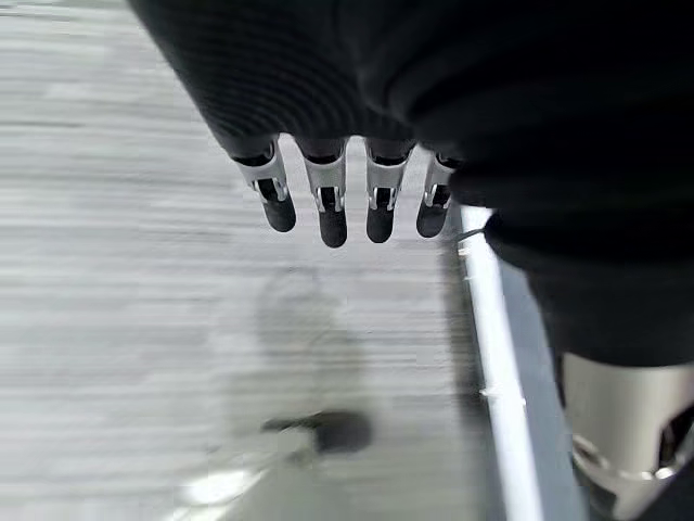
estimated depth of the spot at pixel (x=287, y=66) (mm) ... 68
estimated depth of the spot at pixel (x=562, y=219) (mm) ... 58
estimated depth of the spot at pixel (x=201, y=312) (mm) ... 582
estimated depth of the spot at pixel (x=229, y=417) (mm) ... 553
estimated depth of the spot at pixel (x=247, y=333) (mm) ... 583
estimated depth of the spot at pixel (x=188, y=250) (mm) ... 603
